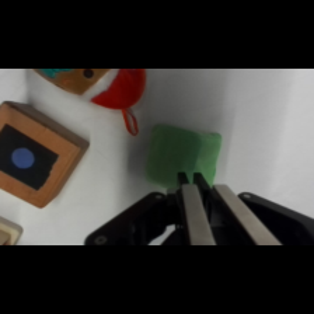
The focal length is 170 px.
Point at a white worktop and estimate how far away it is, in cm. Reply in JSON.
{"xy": [267, 126], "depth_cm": 24.6}
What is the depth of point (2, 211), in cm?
22.7
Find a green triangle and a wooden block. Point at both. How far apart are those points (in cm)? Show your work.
Green triangle: at (184, 157), depth: about 19.7 cm
Wooden block: at (34, 157), depth: about 18.3 cm
Offset in the image plane: about 16.4 cm
Depth offset = 19.7 - 18.3 = 1.4 cm
Total distance = sqrt(offset in the image plane^2 + depth offset^2) = sqrt(16.4^2 + 1.4^2) = 16.5 cm
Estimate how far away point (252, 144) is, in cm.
24.9
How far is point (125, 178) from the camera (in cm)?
23.7
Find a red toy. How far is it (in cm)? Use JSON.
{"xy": [121, 88], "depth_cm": 16.5}
